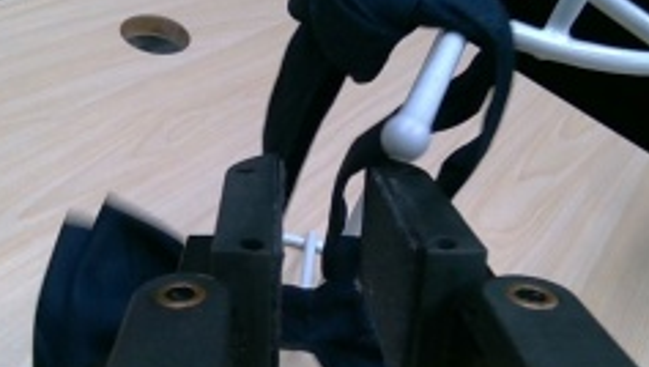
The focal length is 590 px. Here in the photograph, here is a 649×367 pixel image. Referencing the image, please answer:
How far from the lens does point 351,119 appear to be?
1.410 feet

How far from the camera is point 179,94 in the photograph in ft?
1.28

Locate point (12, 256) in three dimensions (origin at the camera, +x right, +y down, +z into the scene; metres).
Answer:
(-0.147, 0.034, 0.266)

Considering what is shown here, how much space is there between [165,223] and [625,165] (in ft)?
1.26

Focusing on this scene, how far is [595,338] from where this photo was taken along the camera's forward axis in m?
0.07

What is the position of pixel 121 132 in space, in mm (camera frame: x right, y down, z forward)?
(-121, -30, 347)

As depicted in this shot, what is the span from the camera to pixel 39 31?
39.2 cm

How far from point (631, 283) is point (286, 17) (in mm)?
330

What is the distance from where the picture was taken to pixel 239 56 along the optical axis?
0.45 meters

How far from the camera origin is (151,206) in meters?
0.31

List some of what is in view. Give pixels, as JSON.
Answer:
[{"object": "ball-tipped prong", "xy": [409, 132]}]

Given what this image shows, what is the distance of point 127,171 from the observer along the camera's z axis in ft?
1.07

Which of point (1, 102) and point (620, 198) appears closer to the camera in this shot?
point (1, 102)

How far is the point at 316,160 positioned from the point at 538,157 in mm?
189

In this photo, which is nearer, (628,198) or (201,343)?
(201,343)

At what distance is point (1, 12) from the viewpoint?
39.4 cm

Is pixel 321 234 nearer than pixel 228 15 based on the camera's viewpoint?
Yes
